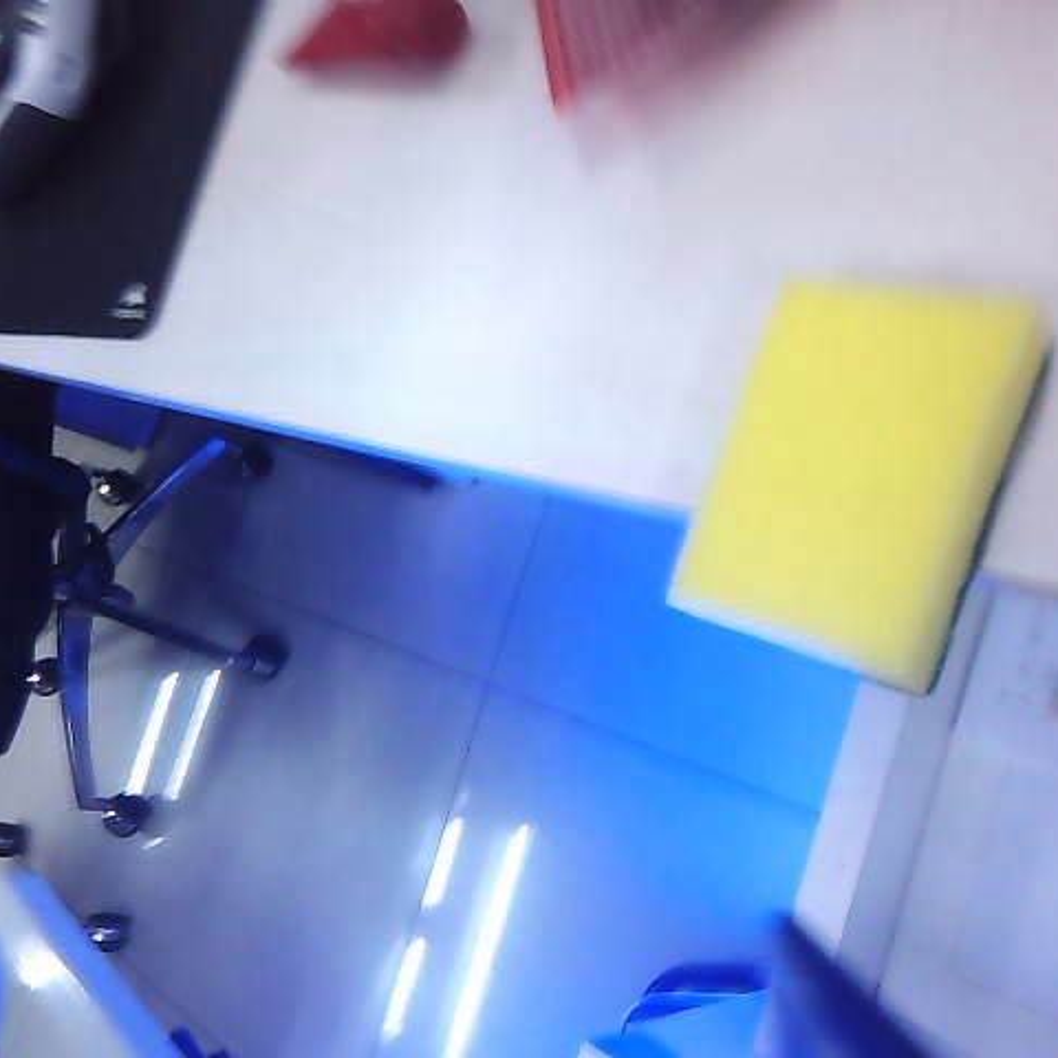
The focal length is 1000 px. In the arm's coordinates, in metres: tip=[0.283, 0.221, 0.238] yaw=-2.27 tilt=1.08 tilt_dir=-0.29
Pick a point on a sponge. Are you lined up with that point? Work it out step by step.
Sponge: pixel (834, 538)
Spot straight below the gripper: (1056, 949)
Error right in the image: about -0.004 m
Error up in the image: about 0.098 m
Image right, in the arm's axes = (cos(yaw), sin(yaw)) = (cos(-2.27), sin(-2.27)) = (-0.644, -0.765)
Image up, in the arm's axes = (-sin(yaw), cos(yaw)) = (0.765, -0.644)
Move = error right * image right + error up * image up = -0.004 * (-0.644, -0.765) + 0.098 * (0.765, -0.644) = (0.078, -0.060) m
New position = tip + move = (0.283, 0.221) + (0.078, -0.060) = (0.361, 0.161) m
Distance to move = sqrt(0.078^2 + (-0.060)^2) = 0.098 m
Lined up (within 0.02 m)? 0.098 >= 0.02, so no
